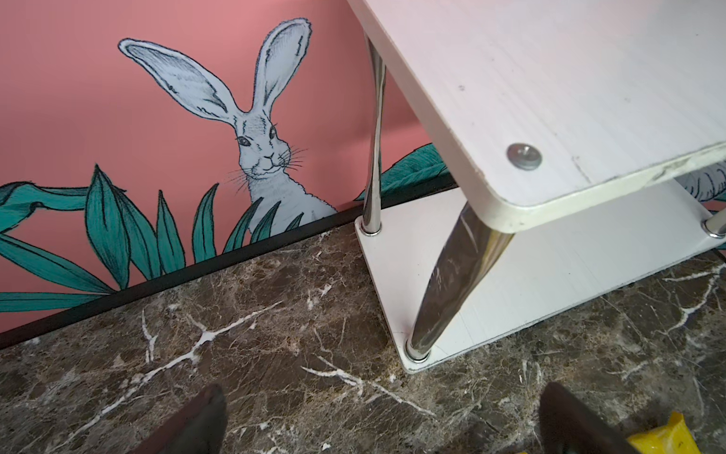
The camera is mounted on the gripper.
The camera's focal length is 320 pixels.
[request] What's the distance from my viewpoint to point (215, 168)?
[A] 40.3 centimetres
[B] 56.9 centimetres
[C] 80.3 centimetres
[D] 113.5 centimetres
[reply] [A] 40.3 centimetres
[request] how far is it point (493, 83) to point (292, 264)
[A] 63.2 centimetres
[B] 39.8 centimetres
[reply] [B] 39.8 centimetres
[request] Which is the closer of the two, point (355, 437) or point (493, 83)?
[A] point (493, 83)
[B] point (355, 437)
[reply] [A] point (493, 83)
